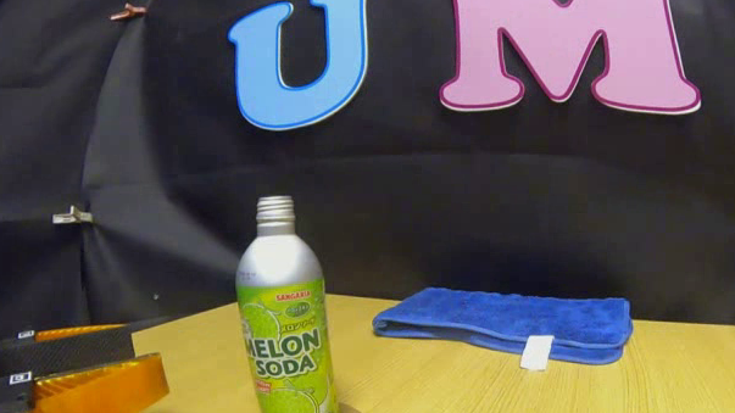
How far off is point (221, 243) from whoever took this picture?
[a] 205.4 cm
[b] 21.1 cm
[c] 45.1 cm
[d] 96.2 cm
d
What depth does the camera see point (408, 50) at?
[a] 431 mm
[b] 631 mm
b
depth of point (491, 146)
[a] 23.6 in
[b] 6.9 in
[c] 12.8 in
a
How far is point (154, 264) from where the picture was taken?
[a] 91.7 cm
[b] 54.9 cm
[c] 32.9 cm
a
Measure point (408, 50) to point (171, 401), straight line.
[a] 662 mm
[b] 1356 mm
a
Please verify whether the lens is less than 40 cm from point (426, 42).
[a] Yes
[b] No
b
